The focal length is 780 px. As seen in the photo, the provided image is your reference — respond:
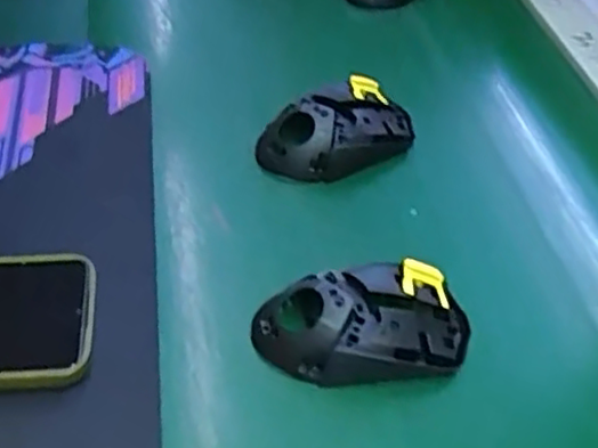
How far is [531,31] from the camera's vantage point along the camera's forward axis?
69.5 centimetres

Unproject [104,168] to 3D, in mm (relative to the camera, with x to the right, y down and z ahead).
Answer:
(-127, -37, 504)

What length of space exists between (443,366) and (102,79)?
1.055ft

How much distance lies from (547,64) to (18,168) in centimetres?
42.9

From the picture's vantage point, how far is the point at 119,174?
0.499 meters

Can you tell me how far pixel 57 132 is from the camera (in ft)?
1.684

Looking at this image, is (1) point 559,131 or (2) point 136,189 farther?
(1) point 559,131

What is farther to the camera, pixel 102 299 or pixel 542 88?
pixel 542 88

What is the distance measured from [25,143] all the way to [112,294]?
0.147 metres

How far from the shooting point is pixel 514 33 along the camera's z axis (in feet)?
2.257

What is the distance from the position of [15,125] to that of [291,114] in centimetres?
18.8

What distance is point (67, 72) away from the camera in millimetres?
564

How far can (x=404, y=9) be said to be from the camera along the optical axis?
713mm

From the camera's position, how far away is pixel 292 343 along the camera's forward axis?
0.418m

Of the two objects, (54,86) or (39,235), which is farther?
(54,86)

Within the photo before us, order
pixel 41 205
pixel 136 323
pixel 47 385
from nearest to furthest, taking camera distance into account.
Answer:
pixel 47 385
pixel 136 323
pixel 41 205

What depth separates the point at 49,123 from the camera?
517 millimetres

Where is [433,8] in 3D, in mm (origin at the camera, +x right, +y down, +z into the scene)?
(120, -195, 715)

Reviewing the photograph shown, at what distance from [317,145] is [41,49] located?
0.228 metres

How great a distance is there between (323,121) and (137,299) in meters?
0.182

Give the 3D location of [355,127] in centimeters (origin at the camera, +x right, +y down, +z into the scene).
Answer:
(3.9, -6.7, 54.5)

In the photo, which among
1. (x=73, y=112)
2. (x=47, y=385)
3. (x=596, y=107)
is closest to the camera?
(x=47, y=385)

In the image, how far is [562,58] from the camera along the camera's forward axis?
661 mm
